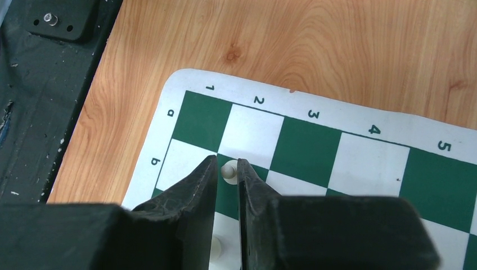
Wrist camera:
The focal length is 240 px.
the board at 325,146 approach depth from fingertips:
0.4 inches
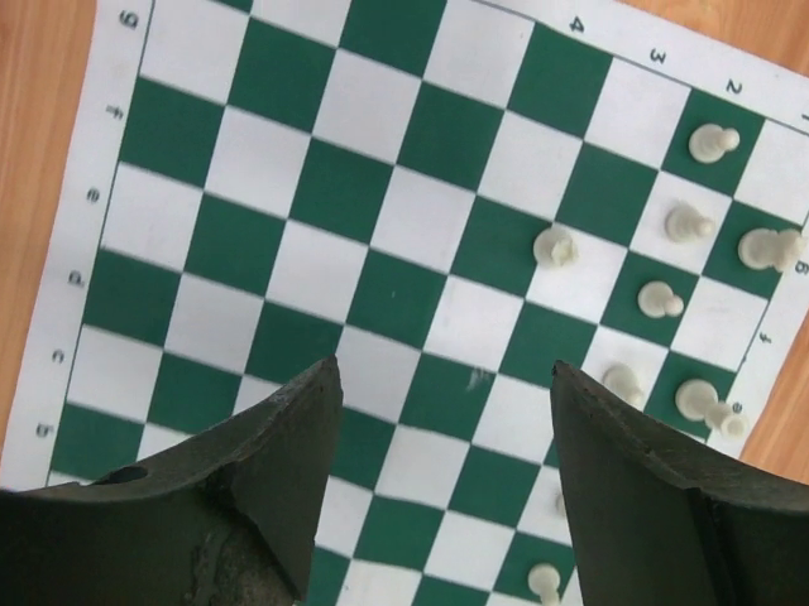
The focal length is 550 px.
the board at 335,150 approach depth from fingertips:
4.6 inches
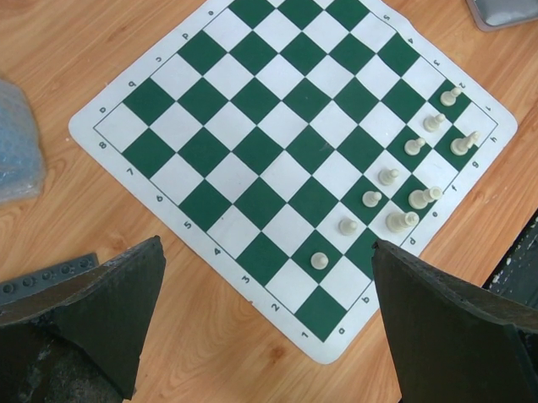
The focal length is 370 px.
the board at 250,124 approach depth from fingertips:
8.2 inches
